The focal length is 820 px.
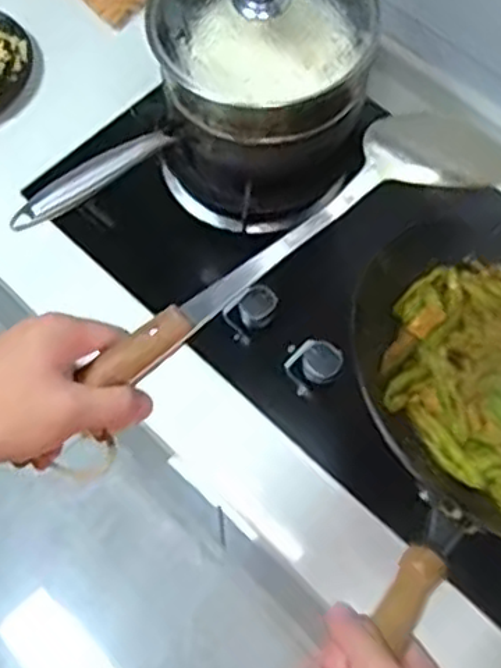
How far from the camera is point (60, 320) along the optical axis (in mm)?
486

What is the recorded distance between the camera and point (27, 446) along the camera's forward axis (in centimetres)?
45.0

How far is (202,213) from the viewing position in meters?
1.060

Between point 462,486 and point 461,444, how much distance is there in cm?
3.8

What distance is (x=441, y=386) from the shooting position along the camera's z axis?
2.425 feet

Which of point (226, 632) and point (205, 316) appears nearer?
point (205, 316)

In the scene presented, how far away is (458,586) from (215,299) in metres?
0.481

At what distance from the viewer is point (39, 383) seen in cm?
44.7

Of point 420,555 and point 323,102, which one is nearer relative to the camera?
point 420,555

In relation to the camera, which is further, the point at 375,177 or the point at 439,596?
the point at 439,596

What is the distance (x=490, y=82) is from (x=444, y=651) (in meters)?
0.685

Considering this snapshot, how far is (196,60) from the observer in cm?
81.3

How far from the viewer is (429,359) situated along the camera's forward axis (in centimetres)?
75.2

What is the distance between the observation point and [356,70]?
0.797 m

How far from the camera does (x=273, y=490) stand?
1.678m

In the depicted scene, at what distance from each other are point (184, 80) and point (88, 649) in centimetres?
125.2

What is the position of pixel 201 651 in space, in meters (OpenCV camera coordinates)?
(-0.098, 0.630, 1.631)

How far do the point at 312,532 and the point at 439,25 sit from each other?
39.44 inches

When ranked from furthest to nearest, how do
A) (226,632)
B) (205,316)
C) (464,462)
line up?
(226,632) → (464,462) → (205,316)

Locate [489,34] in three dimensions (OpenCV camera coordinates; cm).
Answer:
(29.5, -37.0, 100.4)

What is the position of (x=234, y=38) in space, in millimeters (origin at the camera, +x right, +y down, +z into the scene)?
(-16, -297, 813)

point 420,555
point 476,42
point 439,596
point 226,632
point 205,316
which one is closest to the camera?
point 205,316

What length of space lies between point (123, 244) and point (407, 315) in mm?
425
